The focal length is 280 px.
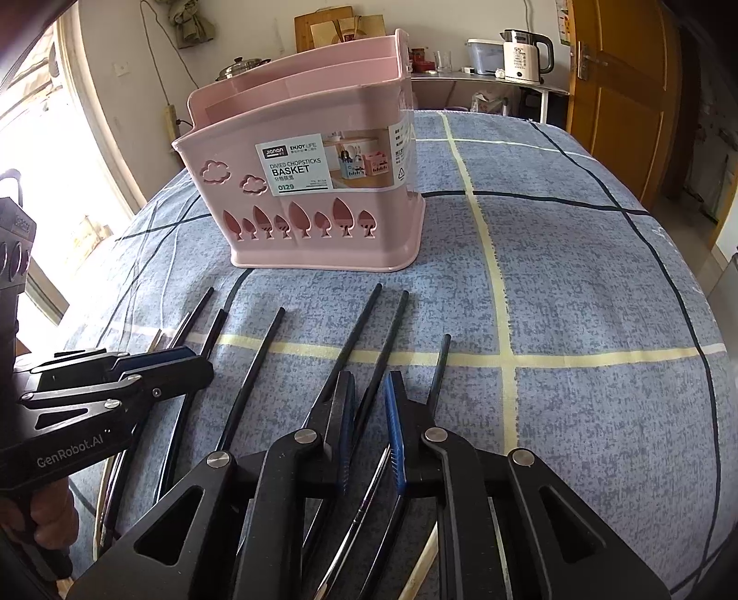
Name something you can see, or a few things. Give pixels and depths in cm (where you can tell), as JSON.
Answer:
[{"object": "wooden door", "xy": [622, 92]}, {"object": "blue-grey checked tablecloth", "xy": [576, 277], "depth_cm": 14.2}, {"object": "white kettle", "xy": [526, 55]}]

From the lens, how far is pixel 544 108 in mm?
737

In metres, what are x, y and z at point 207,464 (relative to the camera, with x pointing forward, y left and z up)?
(0.060, 0.044, -0.042)

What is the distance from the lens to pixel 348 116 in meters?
0.105

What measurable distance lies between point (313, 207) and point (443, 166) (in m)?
0.171

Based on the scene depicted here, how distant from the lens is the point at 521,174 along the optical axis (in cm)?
22.8

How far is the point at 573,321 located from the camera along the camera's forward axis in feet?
0.415

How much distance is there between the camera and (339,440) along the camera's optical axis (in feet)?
0.254

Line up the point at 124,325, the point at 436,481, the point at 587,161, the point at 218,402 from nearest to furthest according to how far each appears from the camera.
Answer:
the point at 436,481, the point at 218,402, the point at 124,325, the point at 587,161

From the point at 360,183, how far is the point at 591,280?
6.00 inches

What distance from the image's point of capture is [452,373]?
0.406ft

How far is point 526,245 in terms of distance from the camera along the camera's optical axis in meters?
0.166

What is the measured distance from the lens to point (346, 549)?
0.270ft

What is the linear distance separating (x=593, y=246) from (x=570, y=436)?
14.3 cm

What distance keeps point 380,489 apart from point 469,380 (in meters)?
0.061

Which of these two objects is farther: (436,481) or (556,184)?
(556,184)

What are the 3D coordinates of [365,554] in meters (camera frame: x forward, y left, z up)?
(0.080, 0.001, -0.096)

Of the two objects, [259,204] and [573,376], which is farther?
[259,204]
